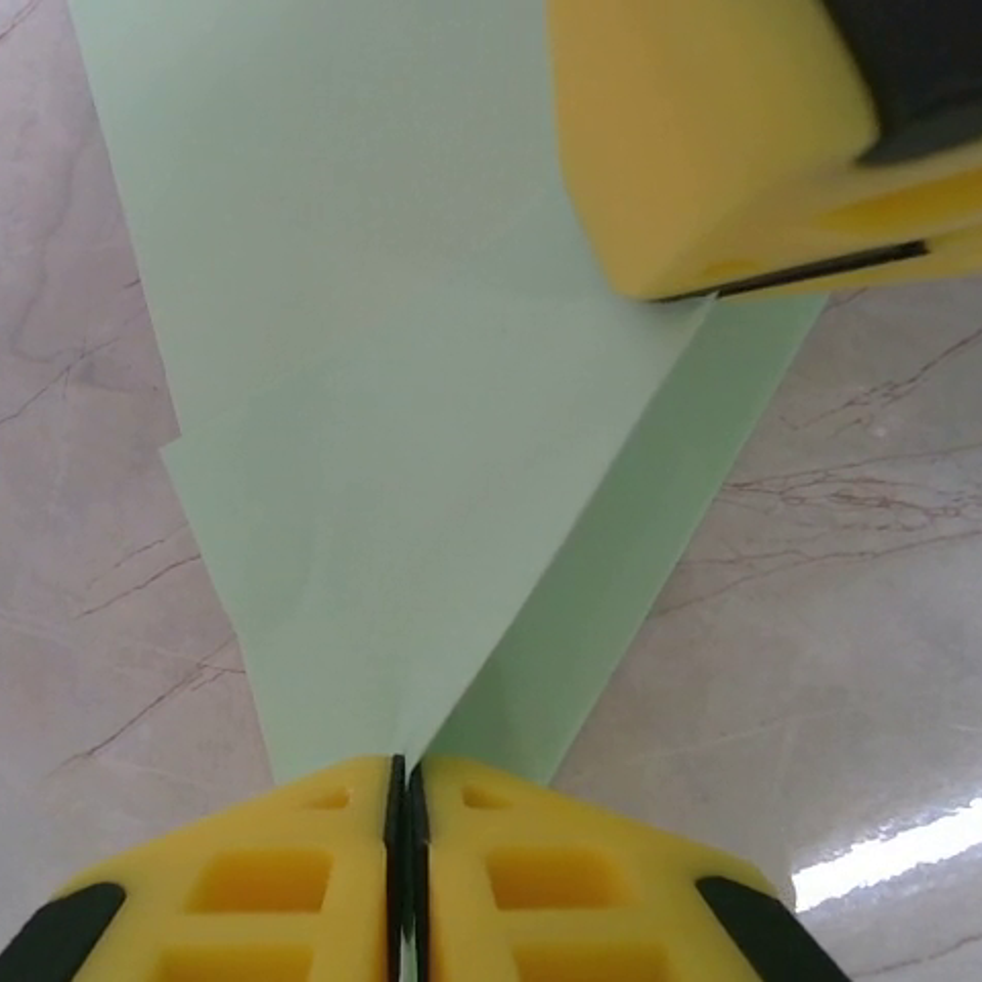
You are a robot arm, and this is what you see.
What is the depth gap between the gripper fingertips and the mint-green paper near x=449, y=461, along the approach direction only?
Answer:
About 3 cm along the axis.
The gripper should point straight at the mint-green paper near x=449, y=461. How far must it move in each in-plane direction?
Answer:
Roughly 1 cm to the right and 3 cm up.
